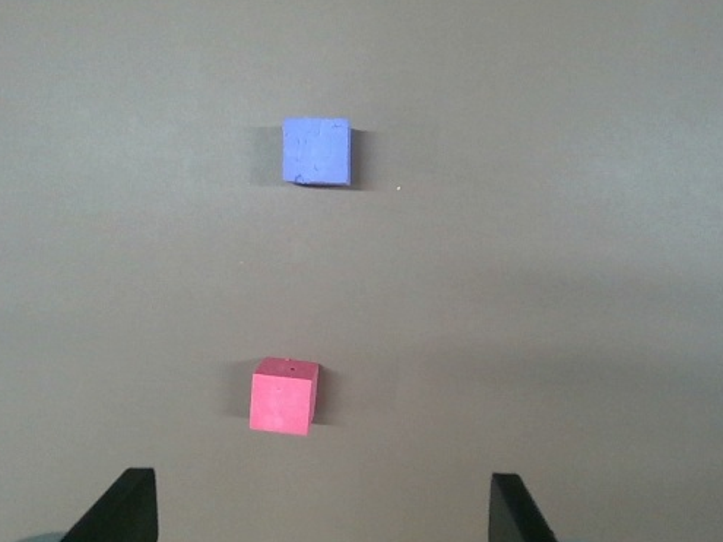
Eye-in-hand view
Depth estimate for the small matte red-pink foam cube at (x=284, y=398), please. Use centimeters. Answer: 56.3 centimeters
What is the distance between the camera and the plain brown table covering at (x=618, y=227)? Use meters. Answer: 0.589 meters
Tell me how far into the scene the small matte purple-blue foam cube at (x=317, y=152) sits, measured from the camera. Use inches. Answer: 20.9 inches
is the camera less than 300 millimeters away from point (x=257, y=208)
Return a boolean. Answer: false
